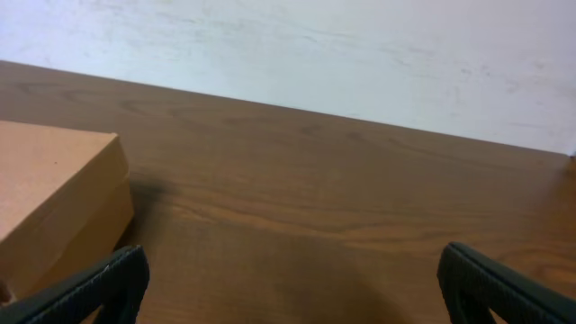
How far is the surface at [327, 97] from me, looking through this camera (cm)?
57.9
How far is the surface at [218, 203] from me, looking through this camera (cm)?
34.2
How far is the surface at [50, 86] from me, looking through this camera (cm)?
53.5
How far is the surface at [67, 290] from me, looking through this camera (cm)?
6.4
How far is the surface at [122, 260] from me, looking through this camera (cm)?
8.1
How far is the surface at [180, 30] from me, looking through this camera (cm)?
52.5
